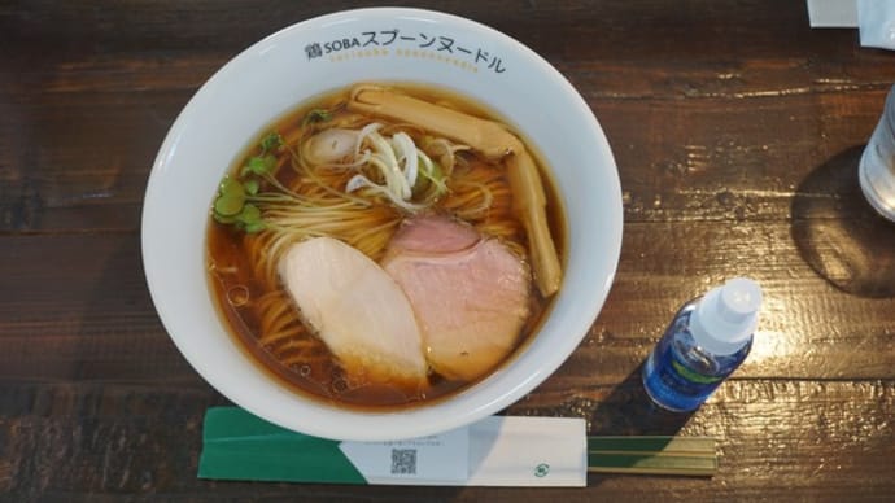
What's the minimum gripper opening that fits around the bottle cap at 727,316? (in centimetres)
Somewhere near 2.4 centimetres.
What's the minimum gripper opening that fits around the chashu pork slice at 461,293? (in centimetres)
Somewhere near 7.2 centimetres.
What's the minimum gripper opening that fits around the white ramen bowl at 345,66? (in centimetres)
Somewhere near 20.1 centimetres.
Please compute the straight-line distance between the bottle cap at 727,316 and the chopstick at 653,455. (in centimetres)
8.9 centimetres
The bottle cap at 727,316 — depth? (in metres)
The bottle cap at 727,316 sits about 0.459 metres away.
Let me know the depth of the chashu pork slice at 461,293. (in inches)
20.2 inches.
